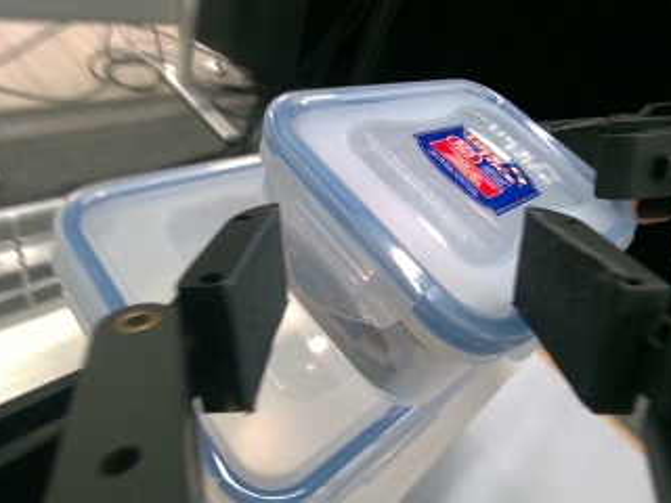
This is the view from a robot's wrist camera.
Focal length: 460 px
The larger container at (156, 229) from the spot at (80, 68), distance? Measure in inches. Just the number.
79.1
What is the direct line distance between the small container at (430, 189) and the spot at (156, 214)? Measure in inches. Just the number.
3.8
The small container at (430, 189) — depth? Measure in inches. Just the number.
6.2
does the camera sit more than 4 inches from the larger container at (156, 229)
yes
